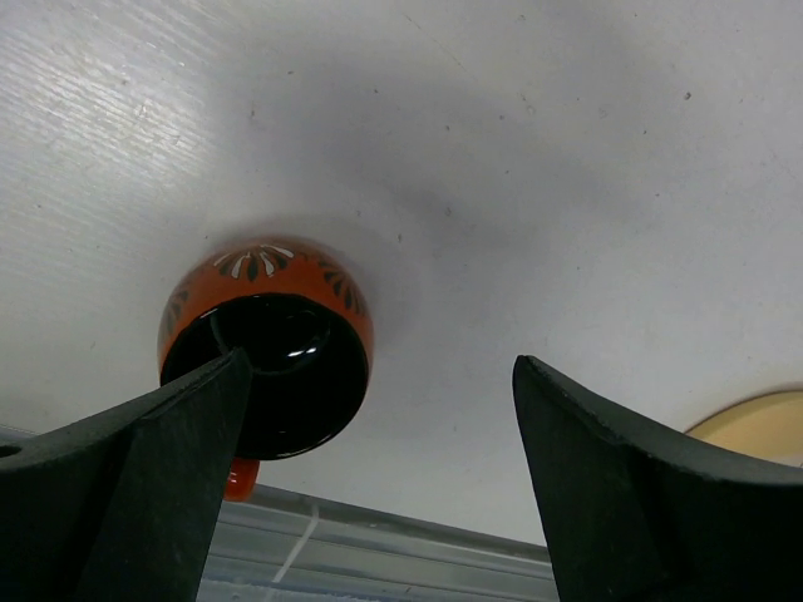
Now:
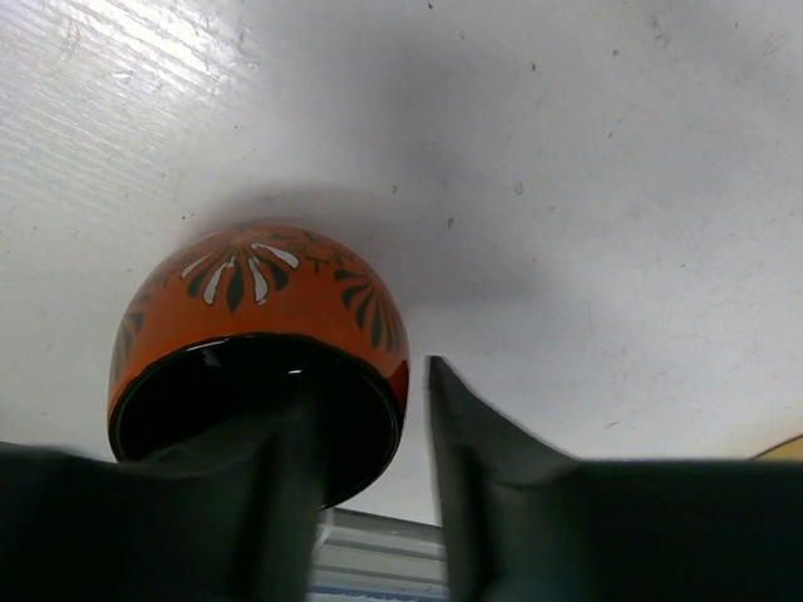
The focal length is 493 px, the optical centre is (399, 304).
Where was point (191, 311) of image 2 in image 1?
[223, 283]
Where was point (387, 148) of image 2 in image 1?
[351, 184]
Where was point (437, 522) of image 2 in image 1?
[414, 514]
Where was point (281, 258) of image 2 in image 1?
[282, 252]
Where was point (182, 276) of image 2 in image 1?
[214, 265]
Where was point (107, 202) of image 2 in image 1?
[151, 227]
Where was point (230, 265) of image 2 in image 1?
[247, 256]
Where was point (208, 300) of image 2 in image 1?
[235, 276]
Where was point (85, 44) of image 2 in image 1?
[150, 119]
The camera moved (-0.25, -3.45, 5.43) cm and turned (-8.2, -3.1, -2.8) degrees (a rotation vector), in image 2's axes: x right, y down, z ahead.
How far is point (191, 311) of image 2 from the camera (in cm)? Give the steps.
In image 1: (223, 283)
Lens distortion: small
Corrected for the turn = (223, 283) rotated by (8.2, 3.1, 2.8) degrees = (253, 204)
Disparity in y = 204 − 311 = -107 px
Pixels from centre = 204 − 304 = -100 px
Depth = (focal length × move down − pixels from centre × move ahead) ÷ disparity = (493 × (-3.45) − (-100) × 5.43) ÷ (-107) = (-1700.85 − (-543)) ÷ (-107) = -1157.85 ÷ (-107) = 10.8 cm
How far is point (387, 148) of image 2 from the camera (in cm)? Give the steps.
In image 1: (351, 184)
Lens distortion: small
Corrected for the turn = (351, 184) rotated by (8.2, 3.1, 2.8) degrees = (384, 105)
Disparity in y = 105 − 148 = -43 px
Pixels from centre = 105 − 304 = -199 px
Depth = (focal length × move down − pixels from centre × move ahead) ÷ disparity = (493 × (-3.45) − (-199) × 5.43) ÷ (-43) = (-1700.85 − (-1080.57)) ÷ (-43) = -620.28 ÷ (-43) = 14.4 cm
